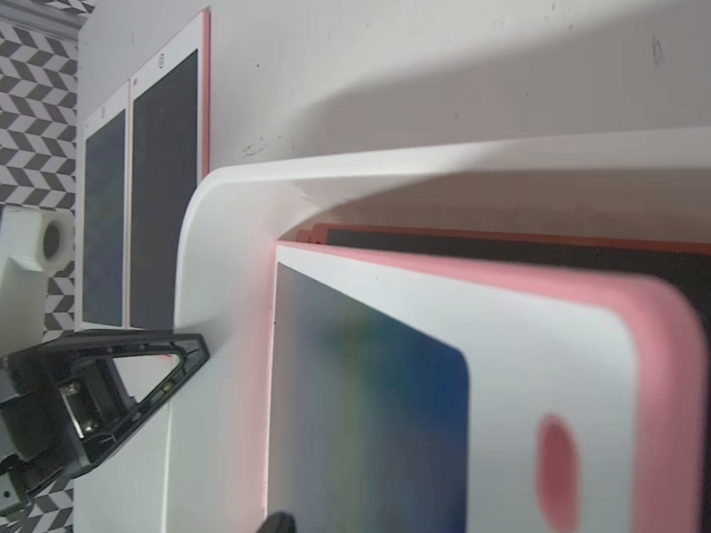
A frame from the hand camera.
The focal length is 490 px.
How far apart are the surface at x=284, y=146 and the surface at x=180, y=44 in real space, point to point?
0.205 meters

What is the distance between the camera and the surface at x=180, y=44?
0.437 meters

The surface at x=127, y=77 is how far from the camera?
0.542 meters

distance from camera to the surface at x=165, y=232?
0.450 meters

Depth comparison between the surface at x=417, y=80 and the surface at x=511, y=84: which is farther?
the surface at x=417, y=80

